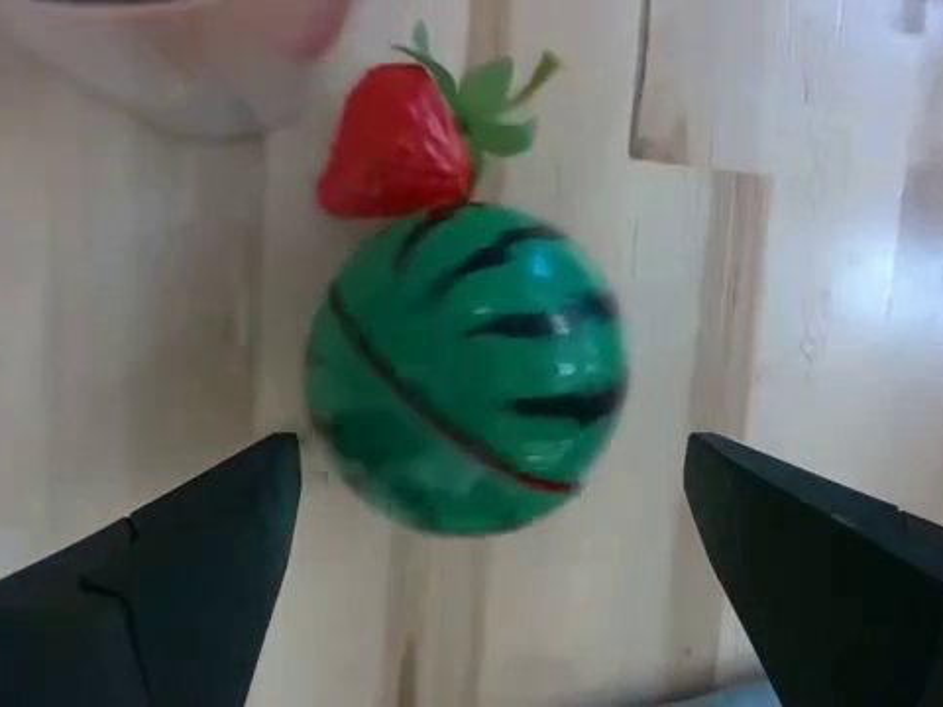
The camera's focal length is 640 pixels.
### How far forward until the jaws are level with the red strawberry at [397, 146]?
~34 millimeters

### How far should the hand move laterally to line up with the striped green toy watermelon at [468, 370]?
left 8 millimeters

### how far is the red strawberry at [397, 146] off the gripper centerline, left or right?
left 21 millimeters

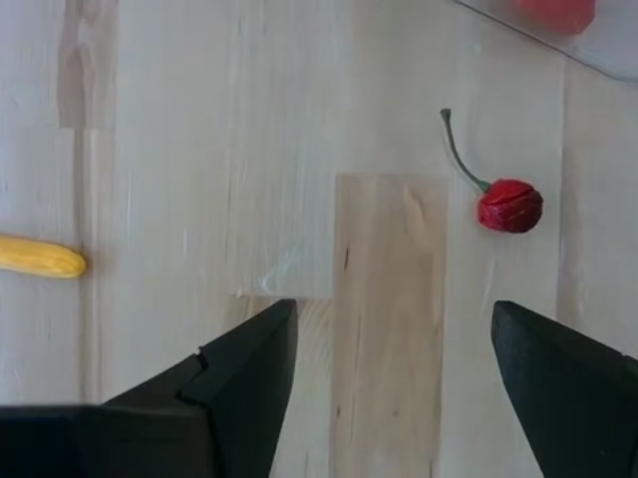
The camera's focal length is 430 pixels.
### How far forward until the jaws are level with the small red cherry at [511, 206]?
~51 millimeters

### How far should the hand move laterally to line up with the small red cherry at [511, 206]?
right 44 millimeters

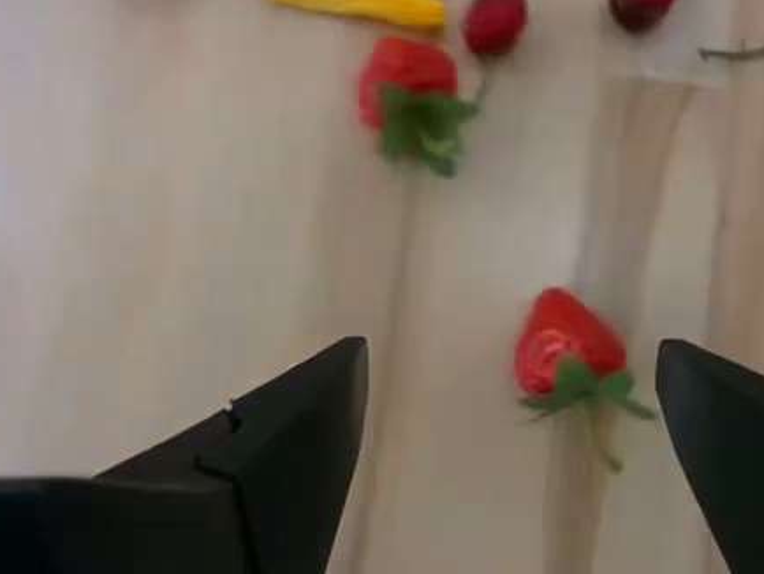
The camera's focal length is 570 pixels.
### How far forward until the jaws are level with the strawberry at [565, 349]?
~41 millimeters

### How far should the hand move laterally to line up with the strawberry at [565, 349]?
right 18 millimeters

